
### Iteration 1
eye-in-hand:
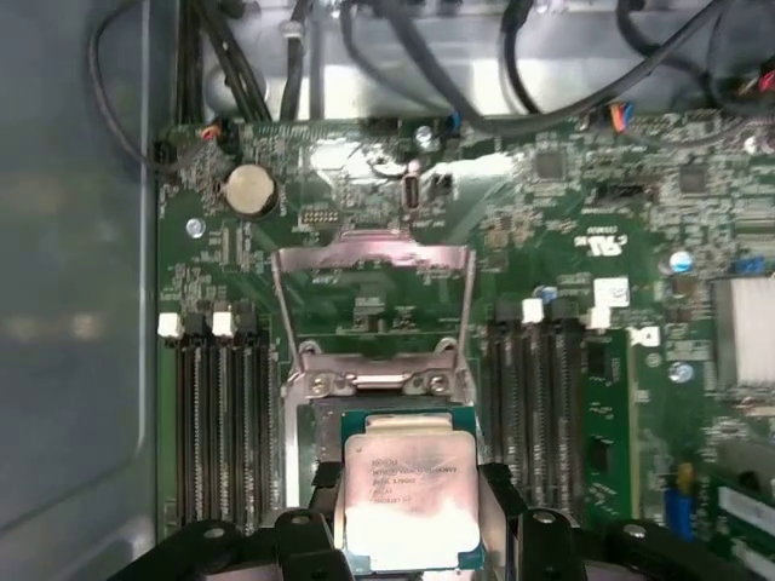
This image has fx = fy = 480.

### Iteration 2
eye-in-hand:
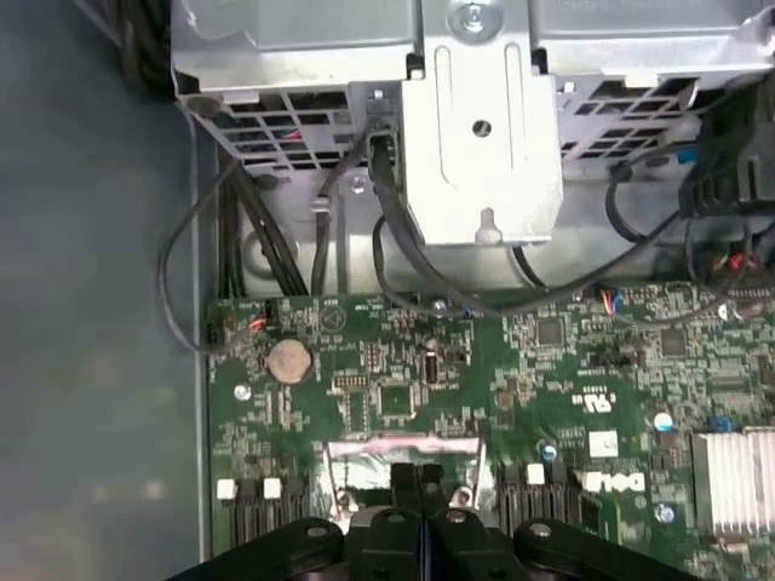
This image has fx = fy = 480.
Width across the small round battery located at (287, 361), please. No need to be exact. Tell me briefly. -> That'd be about 21 mm.
